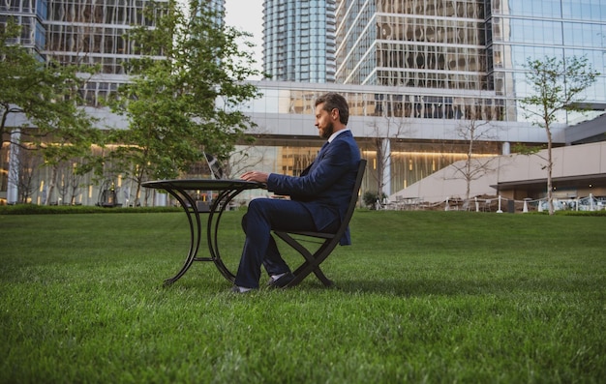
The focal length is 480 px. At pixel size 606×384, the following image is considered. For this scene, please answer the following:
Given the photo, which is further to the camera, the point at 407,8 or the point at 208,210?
the point at 407,8

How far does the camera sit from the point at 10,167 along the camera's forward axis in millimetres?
46375

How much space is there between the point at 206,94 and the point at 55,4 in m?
40.5

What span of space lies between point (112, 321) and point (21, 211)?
74.4 feet

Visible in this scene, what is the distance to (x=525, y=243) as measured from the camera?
1313 cm

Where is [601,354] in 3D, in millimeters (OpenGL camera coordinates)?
(1343, -731, -2160)

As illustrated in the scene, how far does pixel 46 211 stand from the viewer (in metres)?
22.8

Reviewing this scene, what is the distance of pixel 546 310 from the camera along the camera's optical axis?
3.13m

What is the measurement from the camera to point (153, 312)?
2.97 metres

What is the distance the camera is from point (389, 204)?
40969 millimetres

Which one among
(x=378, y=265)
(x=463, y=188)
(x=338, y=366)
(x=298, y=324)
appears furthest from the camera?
(x=463, y=188)

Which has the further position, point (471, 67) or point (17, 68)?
point (471, 67)

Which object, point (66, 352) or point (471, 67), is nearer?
point (66, 352)

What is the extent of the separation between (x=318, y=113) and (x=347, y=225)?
101 centimetres

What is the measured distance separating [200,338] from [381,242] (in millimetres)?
12305

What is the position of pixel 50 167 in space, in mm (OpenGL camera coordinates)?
(-25375, 2435, -48344)

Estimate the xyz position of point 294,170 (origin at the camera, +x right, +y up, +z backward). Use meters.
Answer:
(-0.98, 2.53, -57.03)

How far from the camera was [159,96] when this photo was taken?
2278 cm

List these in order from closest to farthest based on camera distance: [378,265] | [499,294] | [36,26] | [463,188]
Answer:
[499,294] < [378,265] < [463,188] < [36,26]

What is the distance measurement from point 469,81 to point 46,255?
188 feet

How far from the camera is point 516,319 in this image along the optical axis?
285 centimetres

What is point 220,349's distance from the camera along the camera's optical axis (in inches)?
86.3

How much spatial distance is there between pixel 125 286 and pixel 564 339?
3454mm
